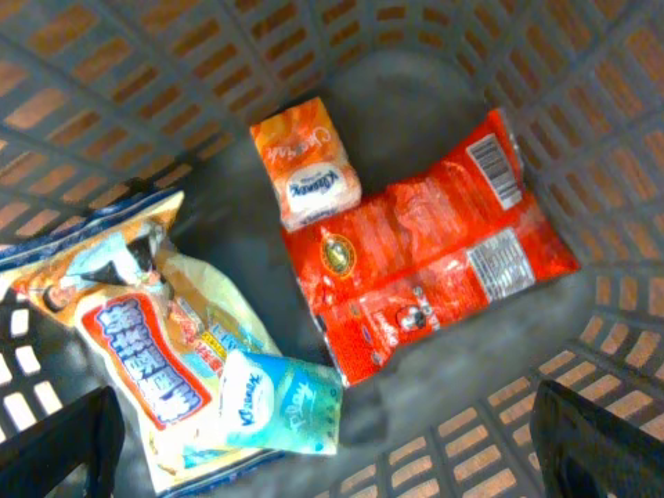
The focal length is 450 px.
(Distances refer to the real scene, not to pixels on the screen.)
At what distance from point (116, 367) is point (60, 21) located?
0.178 meters

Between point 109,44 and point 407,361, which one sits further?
point 407,361

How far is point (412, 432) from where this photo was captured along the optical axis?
0.978 feet

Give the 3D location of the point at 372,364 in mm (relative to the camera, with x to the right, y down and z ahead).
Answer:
(25, 72, 280)

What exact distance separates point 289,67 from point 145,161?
3.94 inches

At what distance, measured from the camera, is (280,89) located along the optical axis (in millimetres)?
273

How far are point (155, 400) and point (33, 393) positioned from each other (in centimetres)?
11.3

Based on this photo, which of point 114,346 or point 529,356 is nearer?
point 114,346

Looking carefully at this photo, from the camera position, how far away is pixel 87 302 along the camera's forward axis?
25.5 centimetres

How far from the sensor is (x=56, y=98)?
184mm

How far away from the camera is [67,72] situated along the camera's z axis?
0.177 m

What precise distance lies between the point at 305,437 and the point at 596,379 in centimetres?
16.1

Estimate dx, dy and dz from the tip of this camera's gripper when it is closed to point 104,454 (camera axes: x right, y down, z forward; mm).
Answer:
(-44, 7, -7)

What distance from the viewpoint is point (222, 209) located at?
1.045 ft

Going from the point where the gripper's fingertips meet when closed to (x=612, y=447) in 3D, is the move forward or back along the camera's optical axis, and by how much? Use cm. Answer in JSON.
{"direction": "back", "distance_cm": 2.6}

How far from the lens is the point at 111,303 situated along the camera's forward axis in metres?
0.257

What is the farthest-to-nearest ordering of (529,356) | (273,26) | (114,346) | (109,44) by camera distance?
1. (529,356)
2. (114,346)
3. (273,26)
4. (109,44)

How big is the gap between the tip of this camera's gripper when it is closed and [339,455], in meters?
0.235

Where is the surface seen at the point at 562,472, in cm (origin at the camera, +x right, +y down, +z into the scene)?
(4.3, 4.2, 8.3)

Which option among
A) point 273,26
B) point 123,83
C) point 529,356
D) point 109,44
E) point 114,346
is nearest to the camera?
point 109,44

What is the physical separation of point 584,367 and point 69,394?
0.339 meters

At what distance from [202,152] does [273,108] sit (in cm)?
5.4

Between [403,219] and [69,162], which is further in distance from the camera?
[403,219]

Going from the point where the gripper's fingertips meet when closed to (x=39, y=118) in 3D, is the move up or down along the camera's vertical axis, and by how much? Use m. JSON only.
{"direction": "up", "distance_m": 0.089}

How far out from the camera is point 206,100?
24.4 cm

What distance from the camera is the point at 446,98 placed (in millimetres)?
300

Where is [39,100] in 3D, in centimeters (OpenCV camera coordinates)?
(-11.9, -6.0, 18.1)
